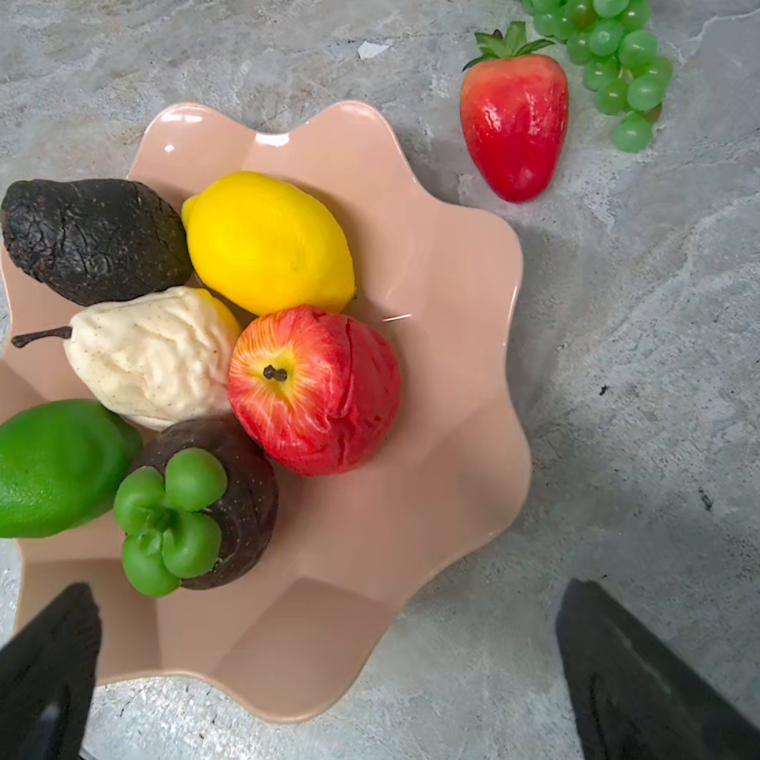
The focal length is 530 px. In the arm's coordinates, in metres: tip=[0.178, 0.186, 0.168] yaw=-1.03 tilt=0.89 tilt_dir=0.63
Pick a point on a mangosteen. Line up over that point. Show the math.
Mangosteen: pixel (238, 498)
Where the gripper would land: (359, 584)
Offset right in the image ≈ -0.042 m
Offset up in the image ≈ 0.027 m
Image right, in the arm's axes = (cos(yaw), sin(yaw)) = (cos(-1.03), sin(-1.03)) = (0.515, -0.857)
Image up, in the arm's axes = (-sin(yaw), cos(yaw)) = (0.857, 0.515)
Move = offset right × image right + offset up × image up = -0.042 × (0.515, -0.857) + 0.027 × (0.857, 0.515) = (0.002, 0.050) m
Target = tip + move = (0.178, 0.186) + (0.002, 0.050) = (0.180, 0.236) m
Length of the move = √(0.002² + 0.050²) = 0.050 m
Lined up before the move (within 0.02 m)? 0.050 ≥ 0.02, so no
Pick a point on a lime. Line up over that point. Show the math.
Lime: pixel (42, 471)
Where the gripper would land: (359, 584)
Offset right in the image ≈ -0.115 m
Offset up in the image ≈ 0.036 m
Image right, in the arm's axes = (cos(yaw), sin(yaw)) = (cos(-1.03), sin(-1.03)) = (0.515, -0.857)
Image up, in the arm's axes = (-sin(yaw), cos(yaw)) = (0.857, 0.515)
Move = offset right × image right + offset up × image up = -0.115 × (0.515, -0.857) + 0.036 × (0.857, 0.515) = (-0.028, 0.117) m
Target = tip + move = (0.178, 0.186) + (-0.028, 0.117) = (0.150, 0.303) m
Length of the move = √((-0.028)² + 0.117²) = 0.120 m
Lined up before the move (within 0.02 m)? 0.120 ≥ 0.02, so no
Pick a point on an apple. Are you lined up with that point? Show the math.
Apple: pixel (315, 389)
Where the gripper would land: (359, 584)
Offset right in the image ≈ -0.012 m
Offset up in the image ≈ 0.063 m
Image right, in the arm's axes = (cos(yaw), sin(yaw)) = (cos(-1.03), sin(-1.03)) = (0.515, -0.857)
Image up, in the arm's axes = (-sin(yaw), cos(yaw)) = (0.857, 0.515)
Move = offset right × image right + offset up × image up = -0.012 × (0.515, -0.857) + 0.063 × (0.857, 0.515) = (0.048, 0.043) m
Target = tip + move = (0.178, 0.186) + (0.048, 0.043) = (0.226, 0.229) m
Length of the move = √(0.048² + 0.043²) = 0.064 m
Lined up (within 0.02 m)? 0.064 ≥ 0.02, so no
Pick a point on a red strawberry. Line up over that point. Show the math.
Red strawberry: pixel (514, 124)
Where the gripper would land: (359, 584)
Offset right in the image ≈ 0.089 m
Offset up in the image ≈ 0.204 m
Image right, in the arm's axes = (cos(yaw), sin(yaw)) = (cos(-1.03), sin(-1.03)) = (0.515, -0.857)
Image up, in the arm's axes = (-sin(yaw), cos(yaw)) = (0.857, 0.515)
Move = offset right × image right + offset up × image up = 0.089 × (0.515, -0.857) + 0.204 × (0.857, 0.515) = (0.221, 0.029) m
Target = tip + move = (0.178, 0.186) + (0.221, 0.029) = (0.399, 0.215) m
Length of the move = √(0.221² + 0.029²) = 0.223 m
Lined up before the move (within 0.02 m)? 0.223 ≥ 0.02, so no
